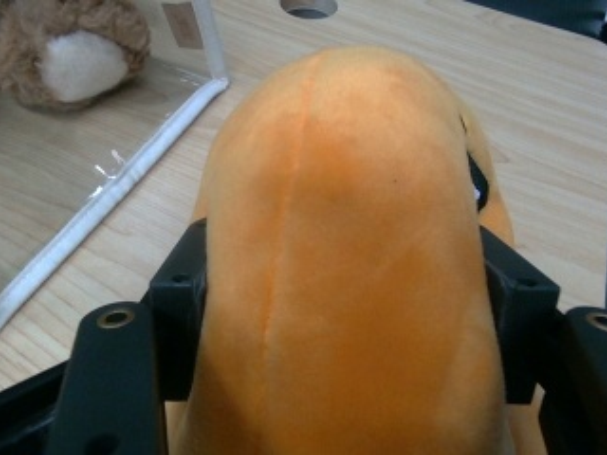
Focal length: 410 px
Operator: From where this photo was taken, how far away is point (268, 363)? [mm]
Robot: 65 mm
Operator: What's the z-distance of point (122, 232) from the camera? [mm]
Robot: 207 mm
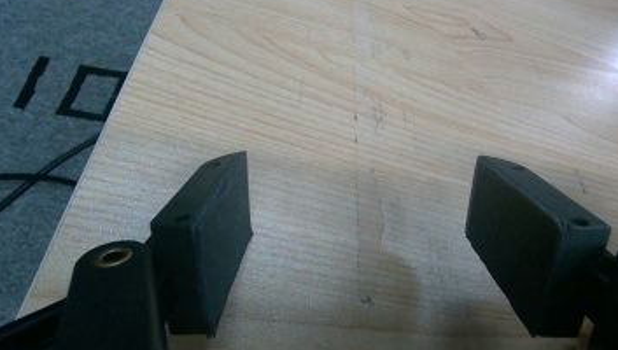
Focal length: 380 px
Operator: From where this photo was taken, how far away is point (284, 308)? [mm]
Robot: 100 mm
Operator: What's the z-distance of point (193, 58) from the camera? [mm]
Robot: 136 mm
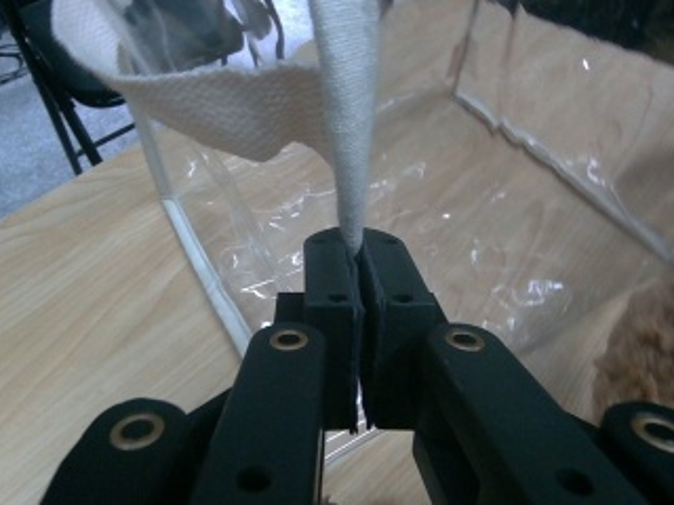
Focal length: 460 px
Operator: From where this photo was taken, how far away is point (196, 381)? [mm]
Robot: 228 mm
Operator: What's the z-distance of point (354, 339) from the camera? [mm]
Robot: 82 mm
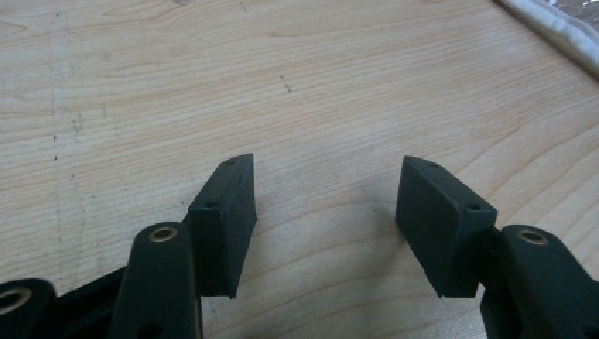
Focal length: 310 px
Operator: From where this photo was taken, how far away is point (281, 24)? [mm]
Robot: 162 mm
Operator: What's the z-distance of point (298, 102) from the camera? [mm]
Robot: 136 mm
